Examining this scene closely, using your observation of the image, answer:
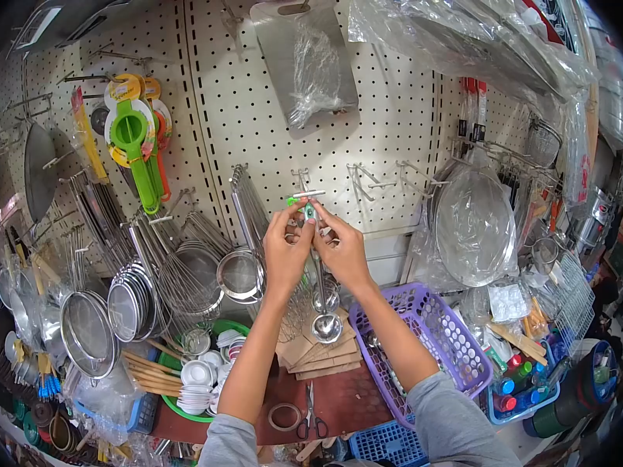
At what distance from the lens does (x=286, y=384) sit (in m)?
0.637

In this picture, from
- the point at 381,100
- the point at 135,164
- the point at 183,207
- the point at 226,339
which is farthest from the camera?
the point at 226,339

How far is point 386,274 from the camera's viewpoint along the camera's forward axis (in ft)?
2.510

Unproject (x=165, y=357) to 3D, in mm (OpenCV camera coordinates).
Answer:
(-442, 381, 557)

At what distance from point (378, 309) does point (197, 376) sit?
19.35 inches

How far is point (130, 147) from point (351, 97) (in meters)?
0.392

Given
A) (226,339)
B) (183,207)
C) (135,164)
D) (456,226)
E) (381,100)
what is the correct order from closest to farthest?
(135,164) < (381,100) < (183,207) < (456,226) < (226,339)

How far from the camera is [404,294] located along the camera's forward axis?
2.598 ft

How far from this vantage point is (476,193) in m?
0.515

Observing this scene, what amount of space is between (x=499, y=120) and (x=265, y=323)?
2.607ft

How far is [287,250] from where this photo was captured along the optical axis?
0.344m

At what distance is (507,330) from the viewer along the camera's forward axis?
0.594 metres

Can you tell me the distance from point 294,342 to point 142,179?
1.647 feet

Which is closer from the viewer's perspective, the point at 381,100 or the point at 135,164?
the point at 135,164

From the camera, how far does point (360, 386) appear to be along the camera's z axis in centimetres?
60.9

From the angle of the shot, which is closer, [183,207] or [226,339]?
[183,207]

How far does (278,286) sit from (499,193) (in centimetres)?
60.4

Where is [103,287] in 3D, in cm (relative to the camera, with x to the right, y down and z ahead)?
(-65.4, 17.1, 52.7)

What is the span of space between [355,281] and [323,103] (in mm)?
302

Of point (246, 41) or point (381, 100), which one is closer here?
point (246, 41)

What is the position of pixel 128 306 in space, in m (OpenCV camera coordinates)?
(-0.387, 0.155, 0.381)

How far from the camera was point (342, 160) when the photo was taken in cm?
49.4

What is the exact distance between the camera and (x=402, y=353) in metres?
0.334
